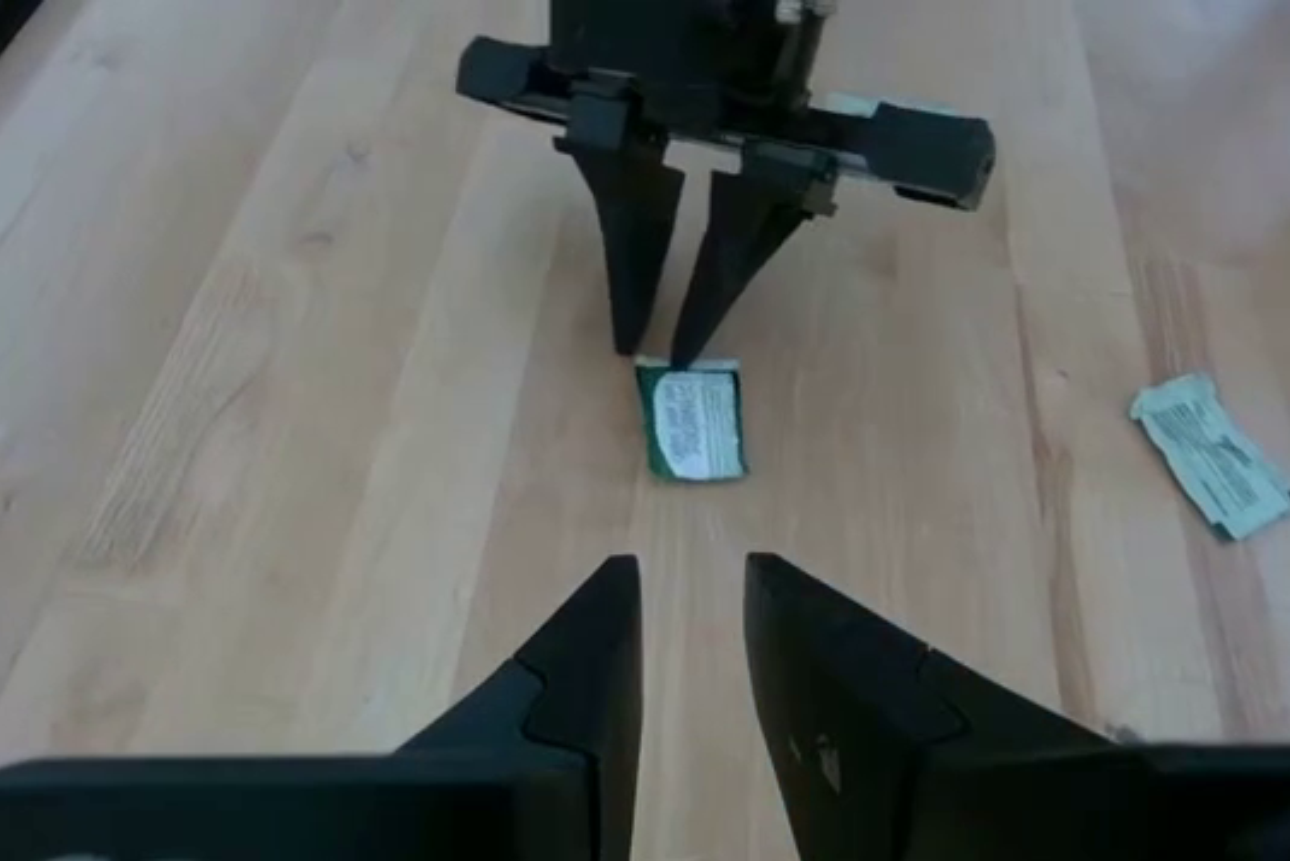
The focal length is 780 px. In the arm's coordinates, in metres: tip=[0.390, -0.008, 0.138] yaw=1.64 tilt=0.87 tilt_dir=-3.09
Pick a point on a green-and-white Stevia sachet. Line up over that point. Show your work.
Green-and-white Stevia sachet: at (690, 399)
Going straight down, the gripper lands at: (640, 745)
Offset right in the image: about 0.019 m
Offset up in the image: about 0.116 m
Image right, in the arm's axes = (cos(yaw), sin(yaw)) = (cos(1.64), sin(1.64)) = (-0.069, 0.998)
Image up, in the arm's axes = (-sin(yaw), cos(yaw)) = (-0.998, -0.069)
Move = offset right * image right + offset up * image up = 0.019 * (-0.069, 0.998) + 0.116 * (-0.998, -0.069) = (-0.117, 0.011) m
Target = tip + move = (0.390, -0.008) + (-0.117, 0.011) = (0.273, 0.003) m
Length of the move = sqrt((-0.117)^2 + 0.011^2) = 0.118 m
Lined up to begin with (within 0.02 m)? 0.118 >= 0.02, so no
